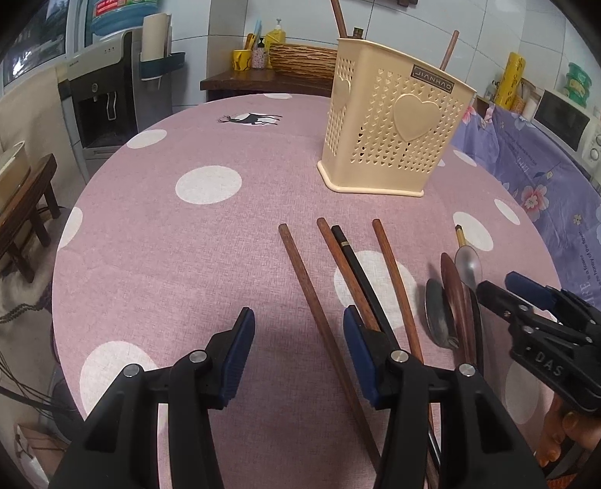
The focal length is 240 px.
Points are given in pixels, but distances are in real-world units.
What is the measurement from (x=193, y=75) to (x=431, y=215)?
36.44 inches

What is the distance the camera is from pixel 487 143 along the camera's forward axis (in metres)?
0.65

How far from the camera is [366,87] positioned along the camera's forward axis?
15.6 cm

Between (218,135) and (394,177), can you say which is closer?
(394,177)

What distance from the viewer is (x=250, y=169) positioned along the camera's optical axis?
0.25 metres

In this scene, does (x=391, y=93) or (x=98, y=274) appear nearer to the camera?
(x=98, y=274)

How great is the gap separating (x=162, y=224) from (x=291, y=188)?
0.13 metres

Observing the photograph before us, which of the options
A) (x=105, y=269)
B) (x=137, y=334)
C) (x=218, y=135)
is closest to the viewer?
(x=137, y=334)

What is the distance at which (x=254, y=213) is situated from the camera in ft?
0.66

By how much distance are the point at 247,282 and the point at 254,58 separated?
1.09m

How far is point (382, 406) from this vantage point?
59mm

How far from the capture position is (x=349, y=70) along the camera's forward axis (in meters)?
0.16

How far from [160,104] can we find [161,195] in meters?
0.77

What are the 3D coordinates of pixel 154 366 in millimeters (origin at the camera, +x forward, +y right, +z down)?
(106, -87, 72)

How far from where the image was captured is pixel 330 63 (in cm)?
60.7

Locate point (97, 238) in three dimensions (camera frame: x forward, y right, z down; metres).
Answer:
(0.157, -0.186, -0.007)

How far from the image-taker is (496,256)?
0.721 feet

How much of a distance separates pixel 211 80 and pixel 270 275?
2.688ft

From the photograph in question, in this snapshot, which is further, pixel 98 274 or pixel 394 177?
pixel 394 177

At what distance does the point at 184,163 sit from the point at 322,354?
0.25 metres

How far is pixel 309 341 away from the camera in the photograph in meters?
0.14

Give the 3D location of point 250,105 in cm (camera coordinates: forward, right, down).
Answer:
(41.4, -10.1, -28.3)

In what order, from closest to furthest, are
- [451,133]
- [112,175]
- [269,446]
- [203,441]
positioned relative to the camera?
[203,441], [269,446], [451,133], [112,175]
